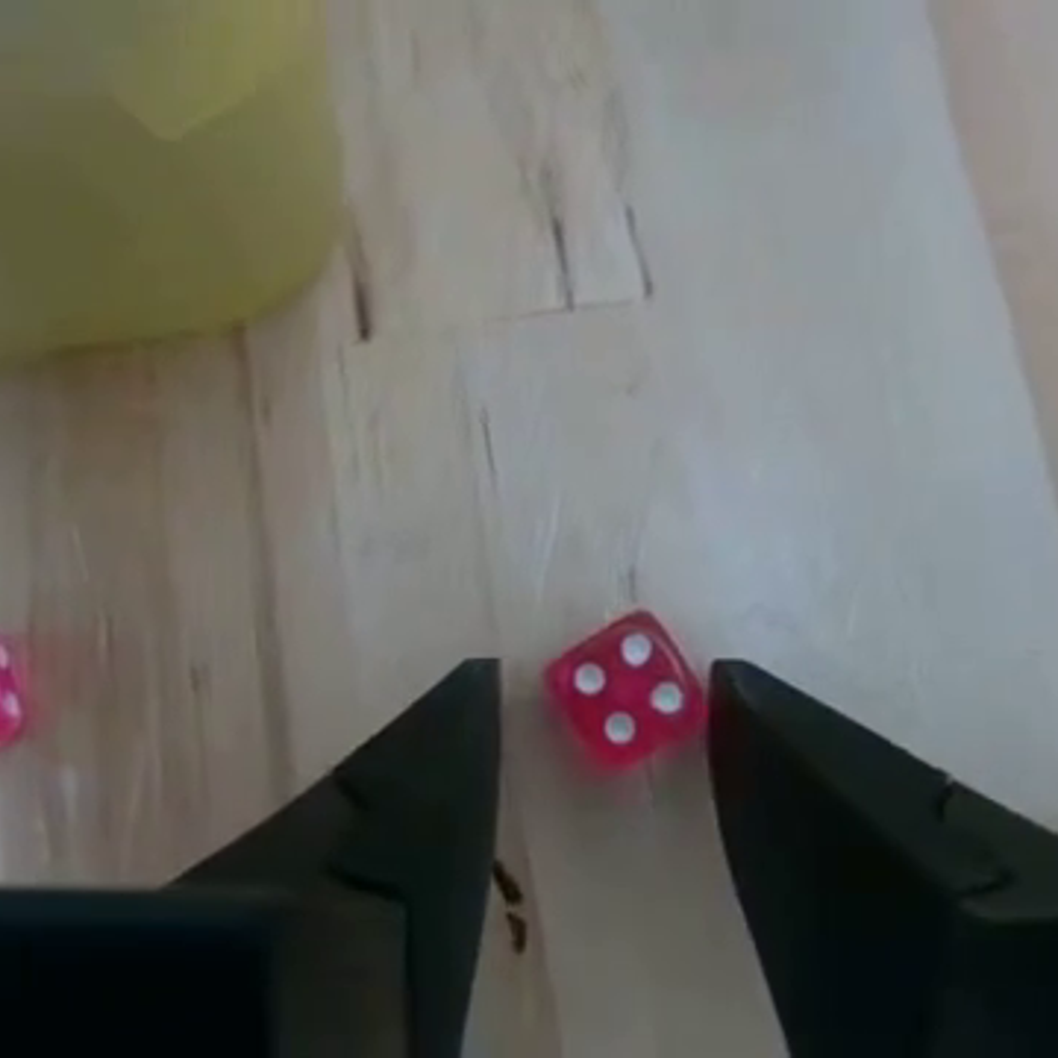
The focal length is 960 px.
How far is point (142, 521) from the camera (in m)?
0.119
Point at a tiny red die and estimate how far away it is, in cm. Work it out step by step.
Pixel: (621, 697)
Endpoints: (589, 635), (661, 753)
Apparent size = √((661 - 589)² + (753 - 635)²) = 138 px
Actual size ≈ 1.5 cm
Depth = focal length × actual size / apparent size = 960 × 1.5 / 138 = 10.4 cm
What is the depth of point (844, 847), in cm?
7.1
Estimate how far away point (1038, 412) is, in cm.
11.8
